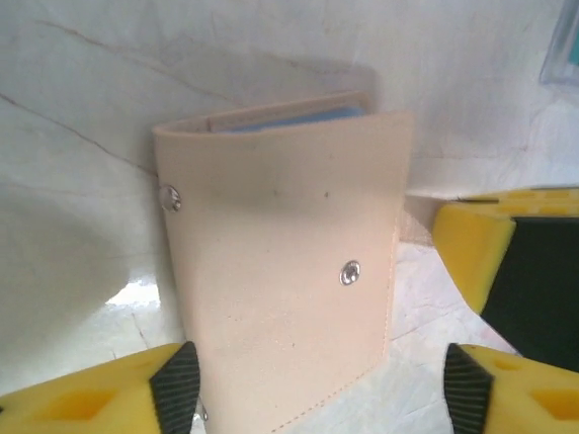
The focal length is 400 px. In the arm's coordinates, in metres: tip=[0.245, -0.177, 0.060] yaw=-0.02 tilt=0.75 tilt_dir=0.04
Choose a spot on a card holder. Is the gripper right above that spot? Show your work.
Card holder: at (283, 305)
Going straight down, the gripper lands at: (253, 312)
Gap right in the image ≈ 0.011 m
Gap up in the image ≈ -0.002 m
Image right, in the arm's axes = (cos(yaw), sin(yaw)) = (cos(-0.02), sin(-0.02)) = (1.000, -0.020)
Image up, in the arm's axes = (-sin(yaw), cos(yaw)) = (0.020, 1.000)
Move = gap right · image right + gap up · image up = 0.011 · (1.000, -0.020) + (-0.002) · (0.020, 1.000) = (0.011, -0.002) m
Goal = tip + move = (0.245, -0.177) + (0.011, -0.002) = (0.256, -0.179) m
Distance to move = √(0.011² + (-0.002)²) = 0.011 m
Lined up (within 0.02 m)? 0.011 < 0.02, so yes
